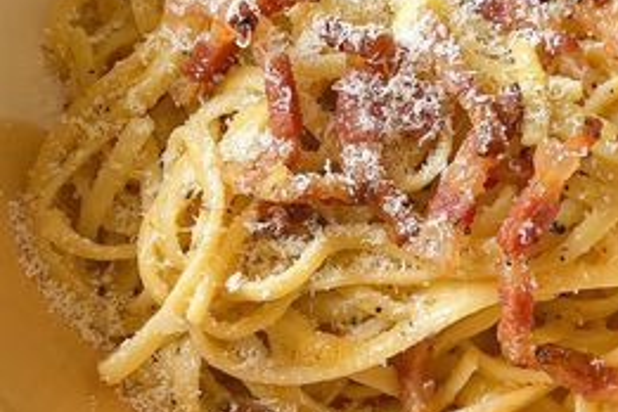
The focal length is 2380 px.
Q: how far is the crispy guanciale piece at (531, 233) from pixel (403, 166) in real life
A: 0.032m
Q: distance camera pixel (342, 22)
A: 0.510m
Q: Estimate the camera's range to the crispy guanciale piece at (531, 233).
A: 0.498m
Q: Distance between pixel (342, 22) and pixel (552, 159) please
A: 0.054m
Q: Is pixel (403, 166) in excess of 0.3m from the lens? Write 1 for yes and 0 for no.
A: 1
